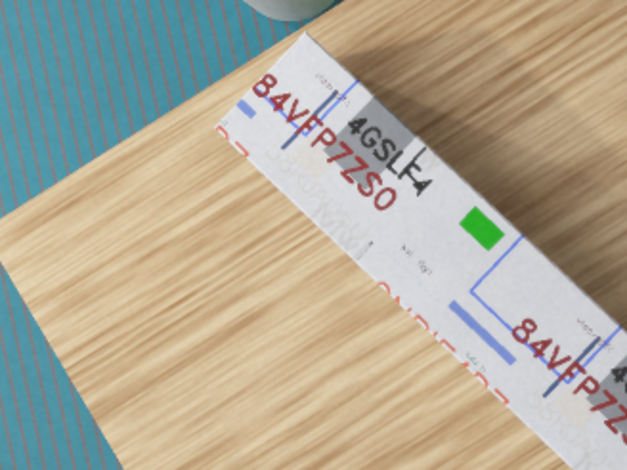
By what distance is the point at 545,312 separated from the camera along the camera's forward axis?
363 mm

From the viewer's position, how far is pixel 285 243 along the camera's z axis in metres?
0.417

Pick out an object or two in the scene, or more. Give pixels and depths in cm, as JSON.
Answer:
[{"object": "box", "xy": [486, 293], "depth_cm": 36.7}]

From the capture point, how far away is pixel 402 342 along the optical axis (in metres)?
0.406

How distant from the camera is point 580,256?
39.8cm

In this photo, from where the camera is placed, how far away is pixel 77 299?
1.403 ft

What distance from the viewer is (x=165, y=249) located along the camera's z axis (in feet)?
1.392
